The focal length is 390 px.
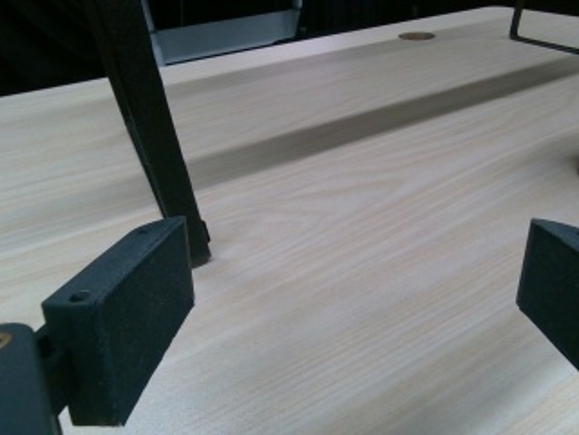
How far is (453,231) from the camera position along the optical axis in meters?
0.169

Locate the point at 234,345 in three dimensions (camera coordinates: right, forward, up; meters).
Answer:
(-0.018, 0.132, -0.042)

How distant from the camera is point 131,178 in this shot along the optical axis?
0.229 meters

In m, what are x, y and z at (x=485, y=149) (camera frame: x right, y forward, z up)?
(0.118, 0.226, 0.041)

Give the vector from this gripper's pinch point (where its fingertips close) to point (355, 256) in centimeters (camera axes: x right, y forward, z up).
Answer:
(0.9, 4.9, -0.9)

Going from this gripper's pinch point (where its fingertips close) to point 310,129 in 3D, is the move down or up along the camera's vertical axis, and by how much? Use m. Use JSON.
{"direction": "up", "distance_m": 0.066}

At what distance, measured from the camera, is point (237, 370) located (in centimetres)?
12.4

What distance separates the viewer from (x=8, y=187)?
23.1 cm

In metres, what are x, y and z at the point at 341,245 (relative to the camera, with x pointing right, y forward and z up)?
(0.023, 0.168, -0.012)

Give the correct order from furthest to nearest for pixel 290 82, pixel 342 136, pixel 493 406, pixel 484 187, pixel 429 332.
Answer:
pixel 290 82 > pixel 342 136 > pixel 484 187 > pixel 429 332 > pixel 493 406

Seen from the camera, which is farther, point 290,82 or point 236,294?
point 290,82

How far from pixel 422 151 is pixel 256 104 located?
139 mm

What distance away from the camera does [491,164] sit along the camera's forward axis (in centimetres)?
21.3

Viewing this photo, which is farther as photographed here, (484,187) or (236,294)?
(484,187)

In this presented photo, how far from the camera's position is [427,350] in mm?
123

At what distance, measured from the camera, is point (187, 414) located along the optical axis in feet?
0.376

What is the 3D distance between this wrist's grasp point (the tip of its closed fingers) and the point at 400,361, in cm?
4.2

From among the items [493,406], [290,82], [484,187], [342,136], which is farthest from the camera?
[290,82]

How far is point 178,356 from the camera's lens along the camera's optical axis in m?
0.131

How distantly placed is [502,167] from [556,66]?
0.214 meters

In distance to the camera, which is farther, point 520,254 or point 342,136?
point 342,136

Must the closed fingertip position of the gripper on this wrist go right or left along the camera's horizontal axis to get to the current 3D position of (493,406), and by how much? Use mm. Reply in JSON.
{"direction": "right", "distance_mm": 39}

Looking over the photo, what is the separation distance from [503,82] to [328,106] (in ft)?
0.504

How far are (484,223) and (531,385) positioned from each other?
0.079 meters

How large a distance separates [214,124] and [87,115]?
108 millimetres

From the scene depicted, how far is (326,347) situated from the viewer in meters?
0.128

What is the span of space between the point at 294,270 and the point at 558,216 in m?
0.125
